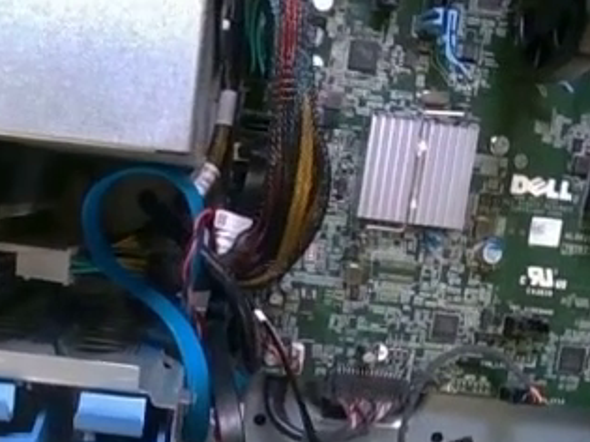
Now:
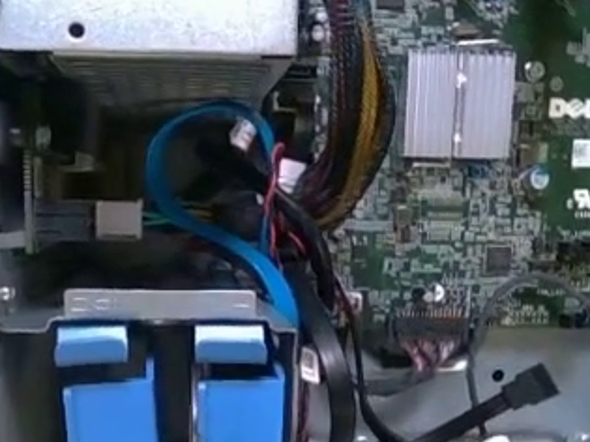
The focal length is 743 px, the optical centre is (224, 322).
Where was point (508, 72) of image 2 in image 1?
[469, 145]
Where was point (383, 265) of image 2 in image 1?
[329, 320]
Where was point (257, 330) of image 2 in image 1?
[139, 402]
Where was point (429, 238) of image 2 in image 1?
[378, 299]
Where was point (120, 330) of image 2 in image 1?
[9, 388]
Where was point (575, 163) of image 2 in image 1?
[532, 241]
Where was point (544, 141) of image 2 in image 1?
[503, 215]
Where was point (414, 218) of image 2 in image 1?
[365, 277]
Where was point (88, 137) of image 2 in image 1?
[21, 188]
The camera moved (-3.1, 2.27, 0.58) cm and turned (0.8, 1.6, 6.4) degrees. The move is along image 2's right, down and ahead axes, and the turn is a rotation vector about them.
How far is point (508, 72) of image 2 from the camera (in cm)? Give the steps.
In image 1: (469, 145)
Lens distortion: small
Without the rotation = (469, 145) rotated by (-0.8, -1.6, -6.4) degrees = (425, 133)
Parallax in x = 425 − 508 = -83 px
Pixels from centre = 425 − 224 = 201 px
Depth = (focal length × move right − pixels from centre × move ahead) ÷ parallax = (743 × (-3.1) − 201 × 0.58) ÷ (-83) = (-2303.3 − 116.58) ÷ (-83) = -2419.88 ÷ (-83) = 29.2 cm
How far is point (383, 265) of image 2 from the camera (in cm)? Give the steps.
In image 1: (329, 320)
Lens distortion: small
Without the rotation = (329, 320) rotated by (-0.8, -1.6, -6.4) degrees = (308, 320)
Parallax in x = 308 − 383 = -75 px
Pixels from centre = 308 − 224 = 84 px
Depth = (focal length × move right − pixels from centre × move ahead) ÷ parallax = (743 × (-3.1) − 84 × 0.58) ÷ (-75) = (-2303.3 − 48.72) ÷ (-75) = -2352.02 ÷ (-75) = 31.4 cm
